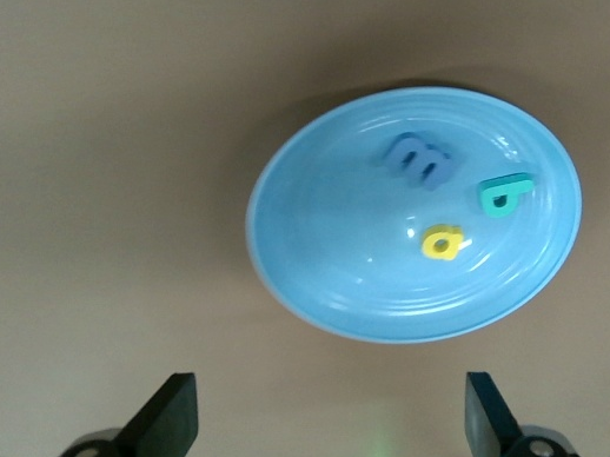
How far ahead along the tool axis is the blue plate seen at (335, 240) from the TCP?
The blue plate seen at (335, 240) is 14.0 cm ahead.

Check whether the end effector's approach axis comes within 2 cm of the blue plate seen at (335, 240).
No.

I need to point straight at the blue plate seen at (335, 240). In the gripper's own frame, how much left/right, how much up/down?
To center the blue plate seen at (335, 240) on the tool axis, the gripper moves 0.7 cm left and 3.0 cm up.

